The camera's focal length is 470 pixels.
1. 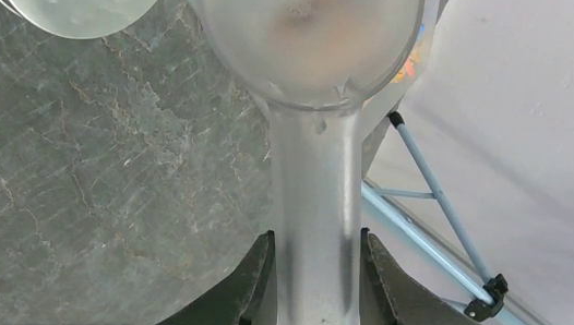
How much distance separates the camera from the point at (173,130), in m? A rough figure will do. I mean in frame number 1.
I'd estimate 0.33 m.

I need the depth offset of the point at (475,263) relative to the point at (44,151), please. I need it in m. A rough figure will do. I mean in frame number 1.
0.36 m more distance.

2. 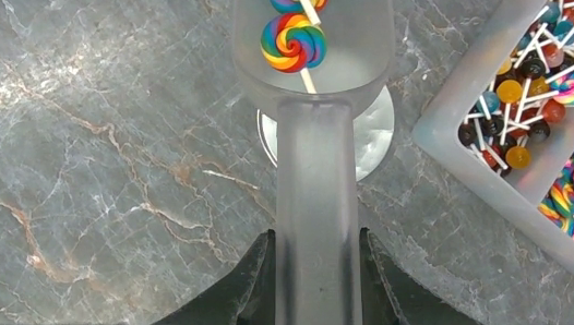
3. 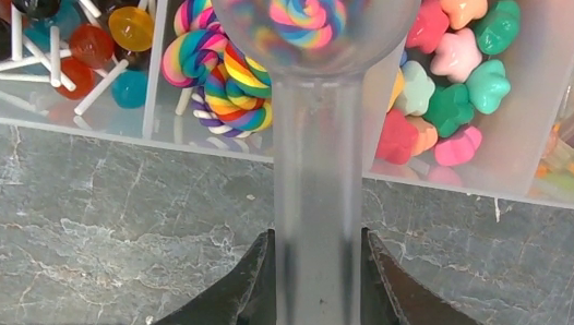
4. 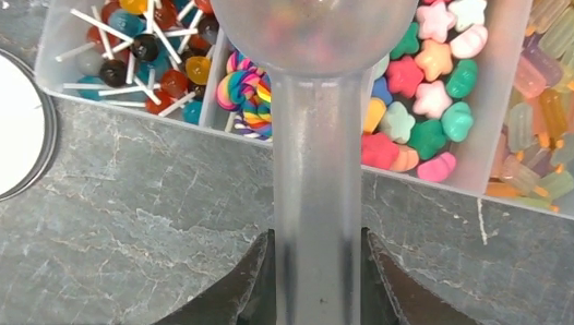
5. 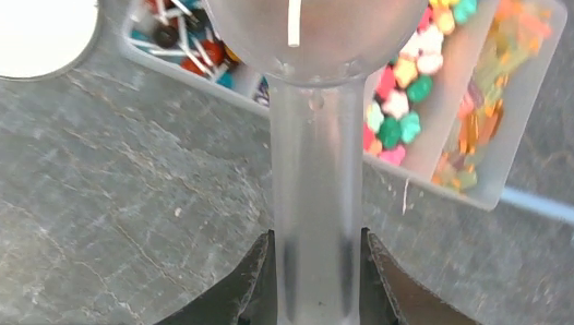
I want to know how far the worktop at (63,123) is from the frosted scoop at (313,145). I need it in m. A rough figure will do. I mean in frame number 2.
Around 0.18 m.

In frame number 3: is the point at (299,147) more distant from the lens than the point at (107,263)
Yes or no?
no

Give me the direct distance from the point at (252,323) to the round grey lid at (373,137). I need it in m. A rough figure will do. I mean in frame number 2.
Around 0.22 m, point to point.

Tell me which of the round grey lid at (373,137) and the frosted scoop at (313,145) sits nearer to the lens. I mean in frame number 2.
I'd say the frosted scoop.

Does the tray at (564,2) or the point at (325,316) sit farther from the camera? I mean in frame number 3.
The tray at (564,2), it's more distant.

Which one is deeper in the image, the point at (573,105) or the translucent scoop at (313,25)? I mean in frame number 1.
The more distant is the point at (573,105).

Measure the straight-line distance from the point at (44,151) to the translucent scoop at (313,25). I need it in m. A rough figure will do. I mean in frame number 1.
Roughly 0.19 m in a straight line.

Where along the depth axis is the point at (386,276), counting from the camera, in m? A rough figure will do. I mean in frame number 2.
Depth: 0.10 m.

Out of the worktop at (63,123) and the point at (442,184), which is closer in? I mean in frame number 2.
The worktop at (63,123), I think.

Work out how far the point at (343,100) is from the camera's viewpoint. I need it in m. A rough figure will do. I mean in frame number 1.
Roughly 0.12 m.

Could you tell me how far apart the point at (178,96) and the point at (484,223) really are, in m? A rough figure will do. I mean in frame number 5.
Approximately 0.30 m.

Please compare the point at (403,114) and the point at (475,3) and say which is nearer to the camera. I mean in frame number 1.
It's the point at (475,3).

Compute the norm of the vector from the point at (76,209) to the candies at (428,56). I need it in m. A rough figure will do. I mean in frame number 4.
0.21 m

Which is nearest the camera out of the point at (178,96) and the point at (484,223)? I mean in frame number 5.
Closer: the point at (178,96)

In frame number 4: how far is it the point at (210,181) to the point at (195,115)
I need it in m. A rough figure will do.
Around 0.04 m.

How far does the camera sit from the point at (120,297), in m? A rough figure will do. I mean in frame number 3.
Looks like 0.21 m.

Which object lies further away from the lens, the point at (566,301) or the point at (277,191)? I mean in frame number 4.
Farther: the point at (566,301)

